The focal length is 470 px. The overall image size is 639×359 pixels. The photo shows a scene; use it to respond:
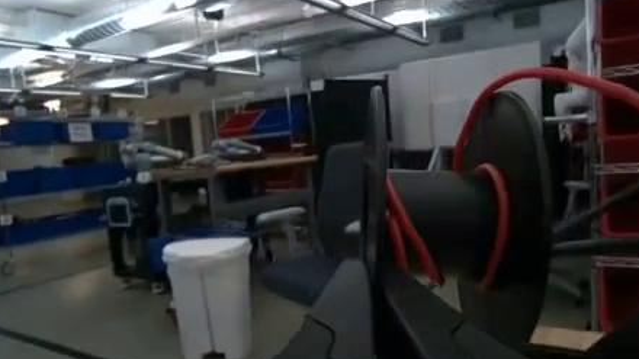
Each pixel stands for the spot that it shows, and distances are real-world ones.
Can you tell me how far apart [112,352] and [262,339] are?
87.2 cm

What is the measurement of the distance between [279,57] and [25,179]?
3.24 m

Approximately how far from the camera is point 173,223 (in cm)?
368.7

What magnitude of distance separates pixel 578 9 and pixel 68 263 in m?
5.98

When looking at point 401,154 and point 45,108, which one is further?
point 45,108

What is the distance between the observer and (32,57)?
5975mm

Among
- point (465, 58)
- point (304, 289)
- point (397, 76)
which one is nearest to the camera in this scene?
point (304, 289)

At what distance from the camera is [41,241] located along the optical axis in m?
5.22

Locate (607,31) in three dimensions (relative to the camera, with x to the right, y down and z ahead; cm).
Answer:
(99.7, -51.2, 159.5)

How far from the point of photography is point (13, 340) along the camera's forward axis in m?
3.00

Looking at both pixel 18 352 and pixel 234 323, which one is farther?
pixel 18 352

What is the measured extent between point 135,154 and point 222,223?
989 millimetres

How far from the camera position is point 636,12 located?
1.56 metres

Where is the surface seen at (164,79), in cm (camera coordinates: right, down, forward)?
(-201.1, -130.1, 627.9)

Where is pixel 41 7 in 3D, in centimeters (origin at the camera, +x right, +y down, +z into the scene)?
(-318.9, -196.4, 558.7)

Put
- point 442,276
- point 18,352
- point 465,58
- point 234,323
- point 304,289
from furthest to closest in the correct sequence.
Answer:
point 465,58 > point 18,352 > point 234,323 > point 304,289 > point 442,276

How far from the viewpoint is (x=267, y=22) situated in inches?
219.16

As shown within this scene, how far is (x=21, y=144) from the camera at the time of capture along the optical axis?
526.8cm

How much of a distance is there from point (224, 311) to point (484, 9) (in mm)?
4562

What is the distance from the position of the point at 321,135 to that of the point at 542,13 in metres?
2.74

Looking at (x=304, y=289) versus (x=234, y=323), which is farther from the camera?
(x=234, y=323)

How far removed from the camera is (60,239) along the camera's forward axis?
534.8 cm

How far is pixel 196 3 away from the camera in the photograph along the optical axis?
489.1 cm
